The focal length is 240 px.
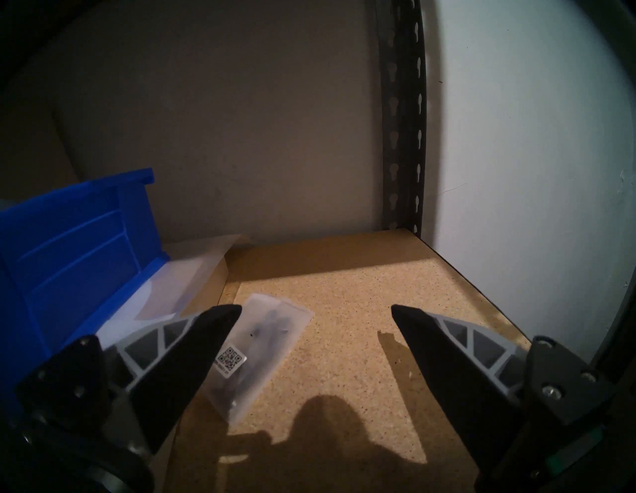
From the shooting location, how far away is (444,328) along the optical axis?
7.9 centimetres

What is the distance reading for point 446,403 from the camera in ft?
0.23

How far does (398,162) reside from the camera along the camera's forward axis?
290 millimetres

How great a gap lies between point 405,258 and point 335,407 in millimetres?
169

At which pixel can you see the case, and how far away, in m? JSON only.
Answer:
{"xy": [80, 248], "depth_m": 0.110}

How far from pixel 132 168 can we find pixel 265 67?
207mm

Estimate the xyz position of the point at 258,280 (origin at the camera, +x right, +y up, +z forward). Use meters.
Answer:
(-0.057, -0.035, 0.237)

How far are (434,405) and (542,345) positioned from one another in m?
0.08

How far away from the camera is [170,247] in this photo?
226mm

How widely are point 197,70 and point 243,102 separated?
64 mm

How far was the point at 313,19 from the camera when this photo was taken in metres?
0.23

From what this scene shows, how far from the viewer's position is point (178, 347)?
7.1 centimetres

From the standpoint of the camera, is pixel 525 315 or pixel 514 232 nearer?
pixel 514 232

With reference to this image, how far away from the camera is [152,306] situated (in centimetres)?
13.4

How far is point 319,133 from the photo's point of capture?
28.1 centimetres

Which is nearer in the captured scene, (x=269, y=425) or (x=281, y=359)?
(x=269, y=425)

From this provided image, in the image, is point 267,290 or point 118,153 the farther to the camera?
point 118,153

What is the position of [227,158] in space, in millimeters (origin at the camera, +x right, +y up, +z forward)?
(-108, 106, 285)
